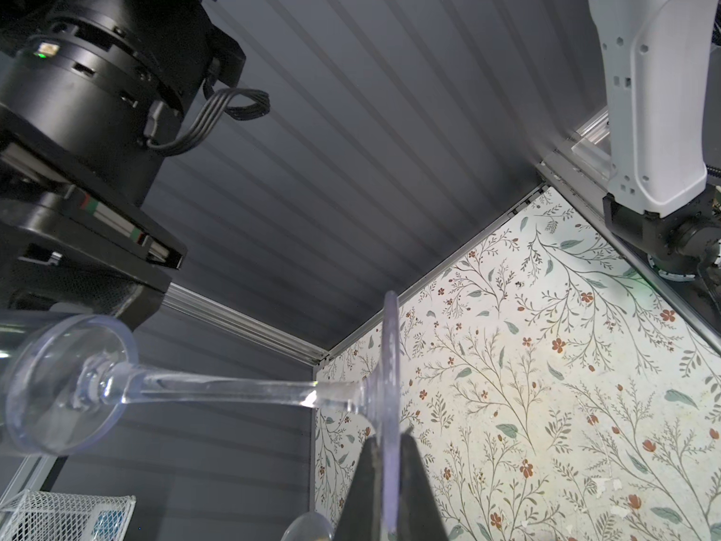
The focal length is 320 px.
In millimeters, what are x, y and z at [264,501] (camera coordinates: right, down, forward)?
(-188, 433, 652)

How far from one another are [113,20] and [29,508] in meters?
0.47

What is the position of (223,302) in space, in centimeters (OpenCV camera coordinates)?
(-32.3, 7.2, 79.3)

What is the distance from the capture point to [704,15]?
19.7 centimetres

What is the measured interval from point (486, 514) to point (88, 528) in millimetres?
493

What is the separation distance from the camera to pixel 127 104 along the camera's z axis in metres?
0.15

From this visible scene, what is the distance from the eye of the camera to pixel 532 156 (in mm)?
602

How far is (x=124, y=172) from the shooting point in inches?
5.87

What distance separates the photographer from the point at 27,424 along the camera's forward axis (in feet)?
0.34

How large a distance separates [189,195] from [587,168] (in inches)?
28.13

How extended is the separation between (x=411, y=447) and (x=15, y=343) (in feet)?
0.42

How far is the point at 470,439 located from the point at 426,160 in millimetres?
456

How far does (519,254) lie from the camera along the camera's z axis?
0.55 metres

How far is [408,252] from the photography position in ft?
2.41

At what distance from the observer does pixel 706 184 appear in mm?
281

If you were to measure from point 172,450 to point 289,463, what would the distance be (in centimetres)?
24.7

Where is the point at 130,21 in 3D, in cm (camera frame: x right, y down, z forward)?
(-10.1, -10.3, 15.0)

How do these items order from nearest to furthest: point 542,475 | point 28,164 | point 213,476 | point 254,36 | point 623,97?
point 28,164 < point 623,97 < point 542,475 < point 254,36 < point 213,476

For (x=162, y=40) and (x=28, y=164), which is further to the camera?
(x=162, y=40)

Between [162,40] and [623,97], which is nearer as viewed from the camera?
[162,40]

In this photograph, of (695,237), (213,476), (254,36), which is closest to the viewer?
(695,237)

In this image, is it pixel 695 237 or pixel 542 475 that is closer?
pixel 695 237

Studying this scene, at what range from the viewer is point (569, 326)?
43.4cm
